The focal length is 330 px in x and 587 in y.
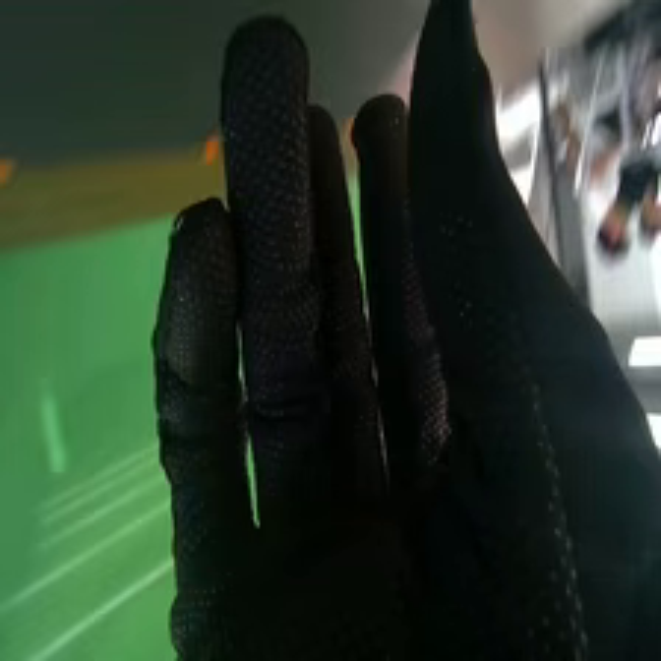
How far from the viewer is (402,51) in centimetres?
29.6

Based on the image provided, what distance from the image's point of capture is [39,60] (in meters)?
0.175

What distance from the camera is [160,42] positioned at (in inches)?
7.66

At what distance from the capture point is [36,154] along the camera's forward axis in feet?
0.743

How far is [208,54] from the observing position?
214mm

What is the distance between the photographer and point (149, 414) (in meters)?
0.431

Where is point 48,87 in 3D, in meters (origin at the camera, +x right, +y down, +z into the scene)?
(-0.163, -0.078, 0.189)

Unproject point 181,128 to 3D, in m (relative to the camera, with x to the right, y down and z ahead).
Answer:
(-0.121, -0.089, 0.263)

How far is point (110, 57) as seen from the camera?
190 mm

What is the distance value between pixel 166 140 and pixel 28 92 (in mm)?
89

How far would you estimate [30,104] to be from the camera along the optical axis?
0.634 ft

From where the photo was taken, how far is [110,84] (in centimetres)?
20.4

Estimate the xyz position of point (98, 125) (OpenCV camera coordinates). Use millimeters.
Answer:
(-162, -79, 227)
